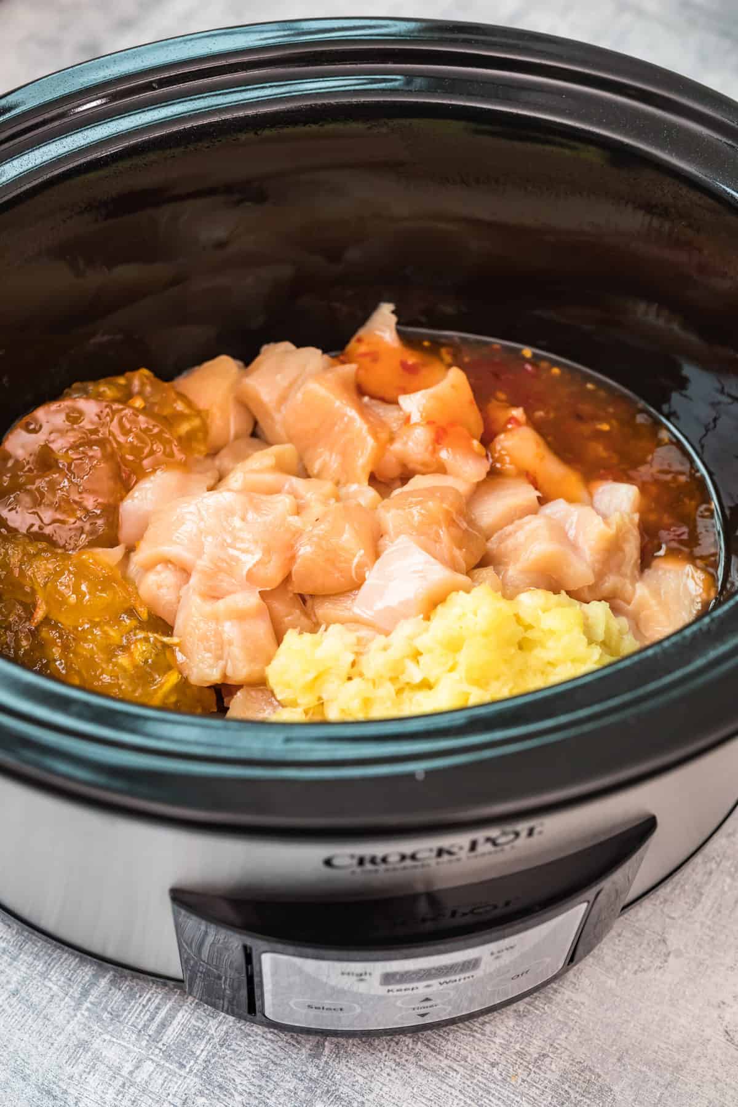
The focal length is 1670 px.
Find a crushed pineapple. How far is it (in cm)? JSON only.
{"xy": [446, 658], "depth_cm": 58.3}
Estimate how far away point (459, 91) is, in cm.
68.9
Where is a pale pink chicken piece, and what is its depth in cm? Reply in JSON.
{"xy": [226, 538], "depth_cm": 64.9}
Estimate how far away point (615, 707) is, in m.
0.49
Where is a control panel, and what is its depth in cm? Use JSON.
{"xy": [403, 946], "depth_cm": 52.5}
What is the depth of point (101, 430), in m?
0.69
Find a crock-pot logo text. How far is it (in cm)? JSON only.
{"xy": [436, 852], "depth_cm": 49.8}
